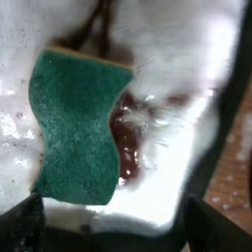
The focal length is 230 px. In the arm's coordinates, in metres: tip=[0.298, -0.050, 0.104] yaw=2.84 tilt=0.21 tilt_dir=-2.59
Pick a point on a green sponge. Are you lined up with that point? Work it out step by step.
Green sponge: at (75, 129)
Spot straight below the gripper: (98, 138)
Error right in the image ≈ -0.017 m
Error up in the image ≈ 0.007 m
Image right, in the arm's axes = (cos(yaw), sin(yaw)) = (cos(2.84), sin(2.84)) = (-0.955, 0.297)
Image up, in the arm's axes = (-sin(yaw), cos(yaw)) = (-0.297, -0.955)
Move = error right * image right + error up * image up = -0.017 * (-0.955, 0.297) + 0.007 * (-0.297, -0.955) = (0.014, -0.012) m
Target = tip + move = (0.298, -0.050) + (0.014, -0.012) = (0.312, -0.062) m
Distance to move = sqrt(0.014^2 + (-0.012)^2) = 0.018 m
Lined up (within 0.02 m)? 0.018 < 0.02, so yes
